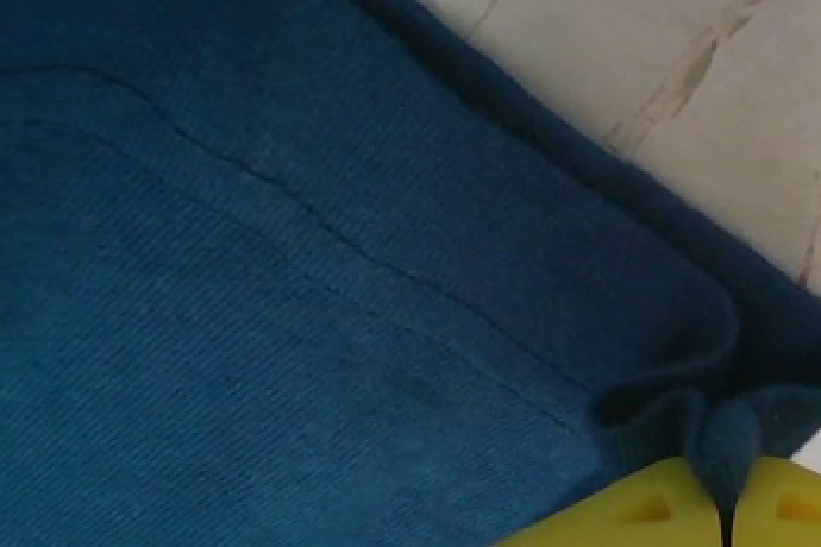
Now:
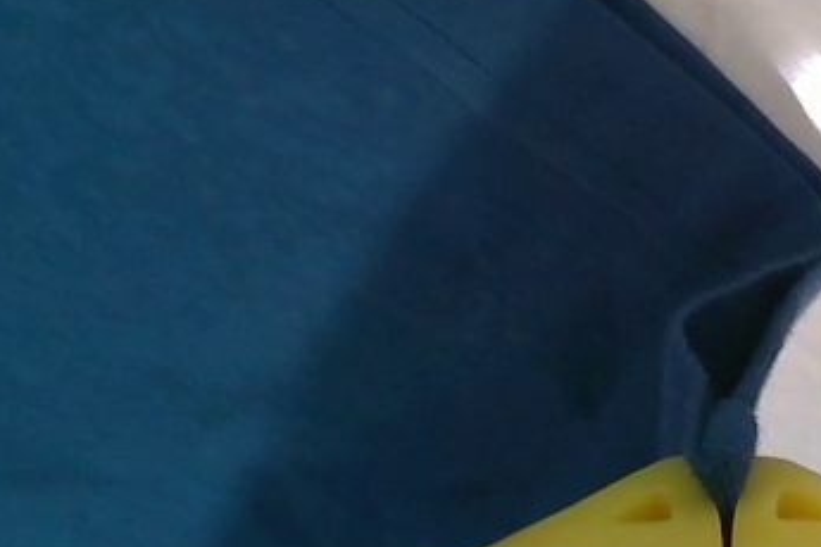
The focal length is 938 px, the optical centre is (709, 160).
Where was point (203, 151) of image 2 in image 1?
[40, 319]
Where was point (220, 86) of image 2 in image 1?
[65, 235]
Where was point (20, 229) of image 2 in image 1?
out of view
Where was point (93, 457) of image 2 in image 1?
out of view
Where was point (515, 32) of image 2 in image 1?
[525, 202]
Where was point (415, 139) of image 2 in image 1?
[360, 333]
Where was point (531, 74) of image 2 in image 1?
[545, 263]
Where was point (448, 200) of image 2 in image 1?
[404, 418]
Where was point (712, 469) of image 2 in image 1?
on the gripper
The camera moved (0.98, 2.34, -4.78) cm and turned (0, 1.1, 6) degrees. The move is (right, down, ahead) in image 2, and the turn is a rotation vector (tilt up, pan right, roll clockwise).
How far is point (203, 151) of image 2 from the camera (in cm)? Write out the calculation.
In image 1: (40, 319)
Lens distortion: too large to triangulate
Estimated depth ≈ 13.6 cm
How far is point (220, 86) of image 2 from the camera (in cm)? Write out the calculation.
In image 1: (65, 235)
Lens distortion: too large to triangulate
Estimated depth ≈ 13.1 cm
